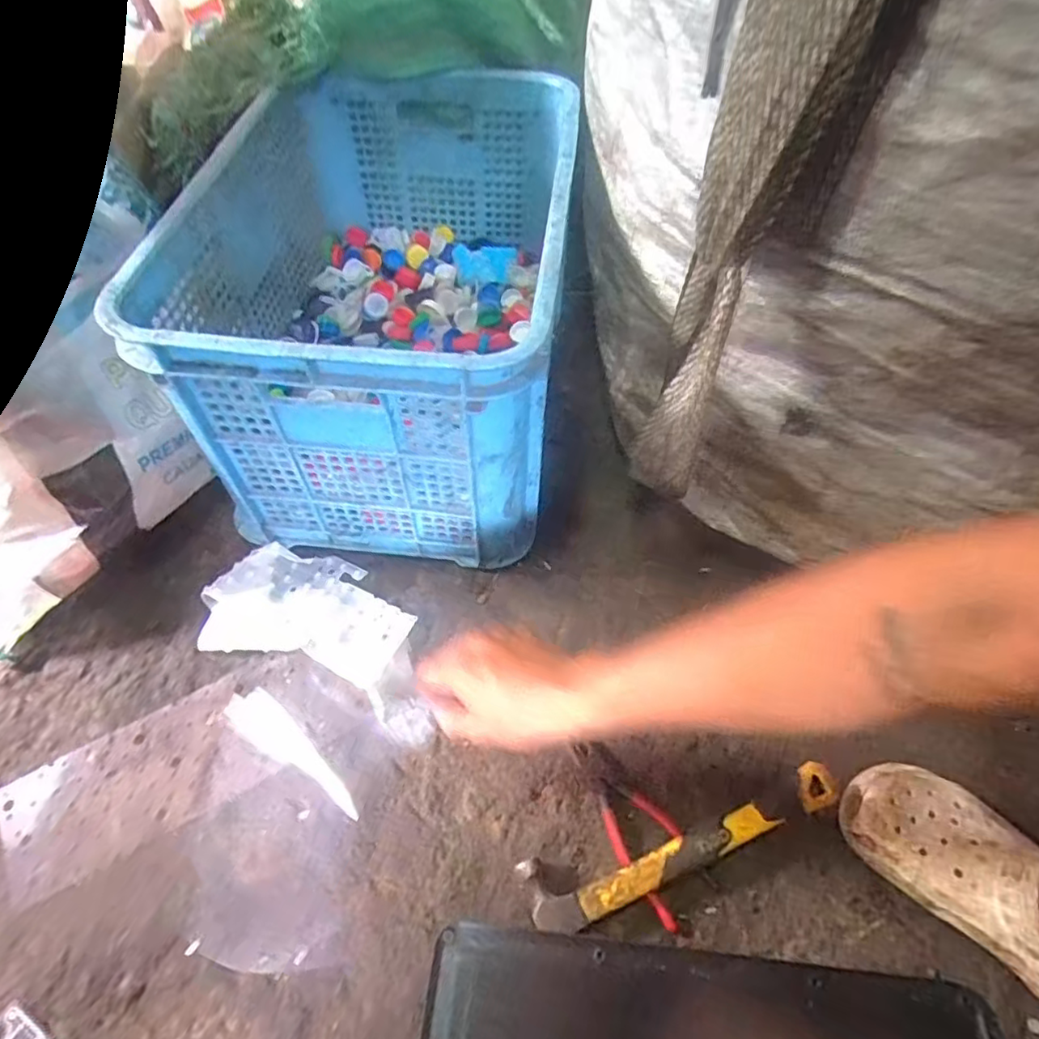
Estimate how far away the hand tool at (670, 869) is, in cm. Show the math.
Edge pixels: (532, 922), (783, 821)
Physical size across the line of sight ≈ 22.9 cm
Size in pixels = sqrt((783 - 532)^2 + (922 - 821)^2) = 271 px
Focal length ≈ 620 px
Depth = focal length * physical size / size in pixels = 620 * 22.9 / 271 = 52.4 cm
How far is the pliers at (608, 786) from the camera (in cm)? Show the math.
Edge pixels: (600, 742), (677, 935)
Physical size across the line of sight ≈ 18.7 cm
Size in pixels = sqrt((677 - 600)^2 + (935 - 742)^2) = 208 px
Depth = focal length * physical size / size in pixels = 620 * 18.7 / 208 = 55.7 cm
